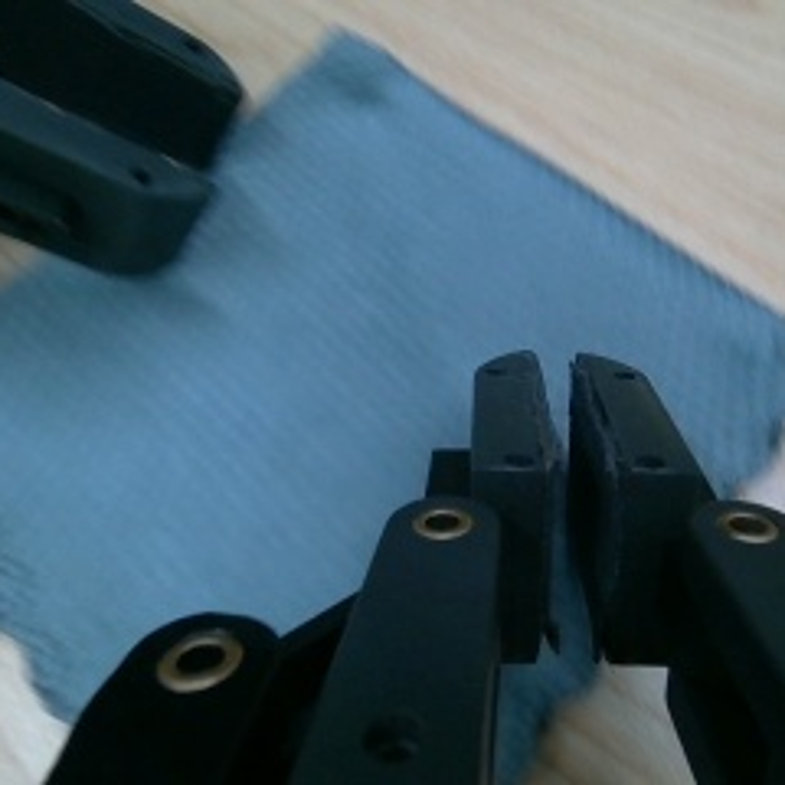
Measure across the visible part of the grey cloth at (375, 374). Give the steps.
Physical size ≈ 12.7 cm
Endpoints: (10, 633), (611, 209)
Size in pixels = sqrt((611 - 10)^2 + (633 - 209)^2) = 736 px
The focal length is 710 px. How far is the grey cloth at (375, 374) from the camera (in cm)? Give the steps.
Distance = focal length * physical size / size in pixels = 710 * 12.7 / 736 = 12.3 cm
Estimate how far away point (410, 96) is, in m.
0.162
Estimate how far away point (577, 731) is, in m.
0.098
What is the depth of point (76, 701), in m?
0.102
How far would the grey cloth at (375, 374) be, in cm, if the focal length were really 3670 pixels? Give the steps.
Distance = focal length * physical size / size in pixels = 3670 * 12.7 / 736 = 63.3 cm
